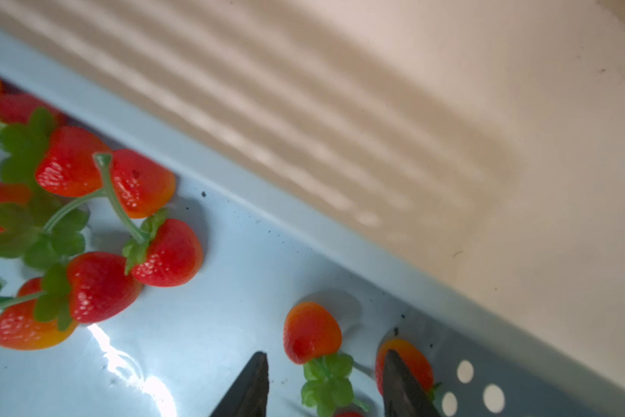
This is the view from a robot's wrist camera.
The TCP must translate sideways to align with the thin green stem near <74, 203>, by 11 centimetres left.
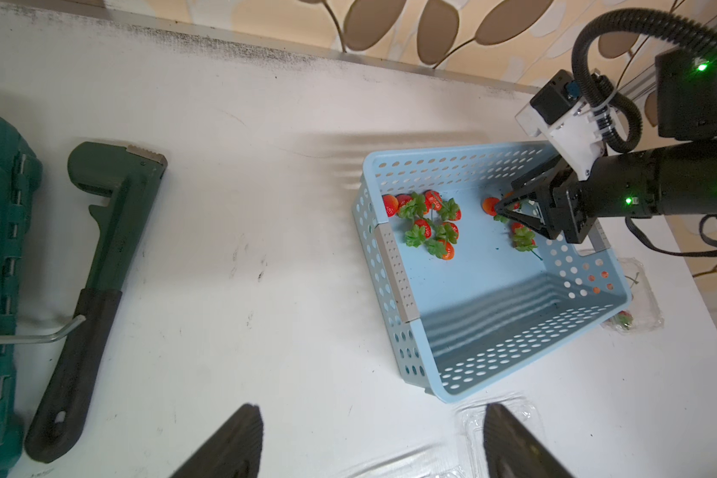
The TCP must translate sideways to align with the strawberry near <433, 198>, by 7 centimetres right.
